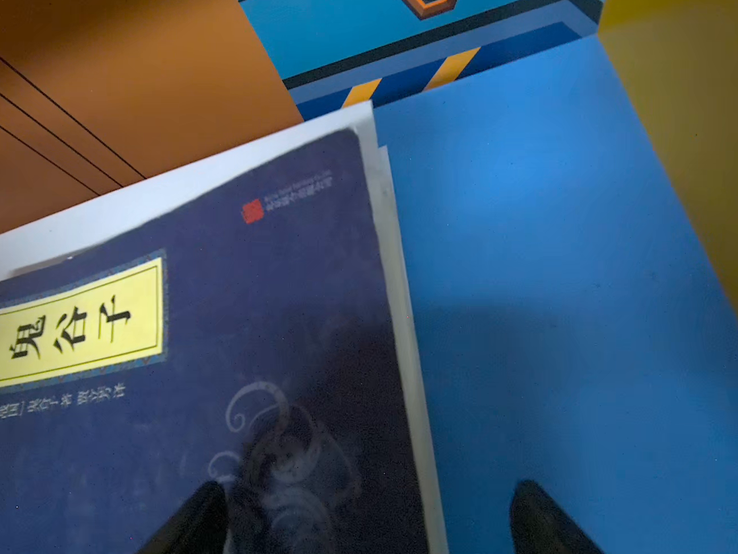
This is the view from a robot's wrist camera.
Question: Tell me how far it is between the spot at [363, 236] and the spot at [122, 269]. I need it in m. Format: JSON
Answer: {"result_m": 0.092}

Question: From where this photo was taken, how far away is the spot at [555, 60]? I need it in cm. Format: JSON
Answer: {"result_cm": 16.6}

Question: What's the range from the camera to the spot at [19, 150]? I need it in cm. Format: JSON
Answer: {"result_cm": 39.3}

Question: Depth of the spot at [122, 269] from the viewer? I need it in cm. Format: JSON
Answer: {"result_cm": 13.5}

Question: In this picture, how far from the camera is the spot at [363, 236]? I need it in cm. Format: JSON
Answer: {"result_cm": 10.1}

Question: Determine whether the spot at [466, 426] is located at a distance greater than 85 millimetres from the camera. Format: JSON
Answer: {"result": true}

